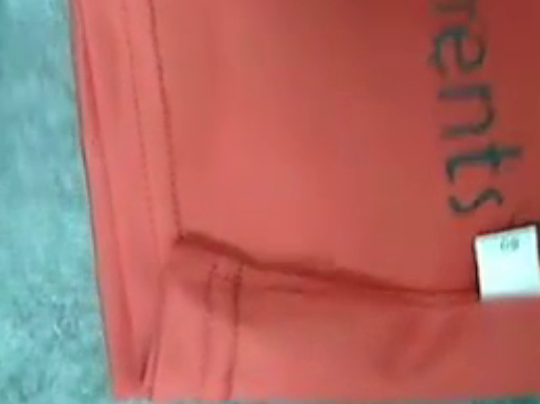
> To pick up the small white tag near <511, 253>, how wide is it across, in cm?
1.5 centimeters.
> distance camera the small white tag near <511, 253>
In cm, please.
22.5 centimeters.
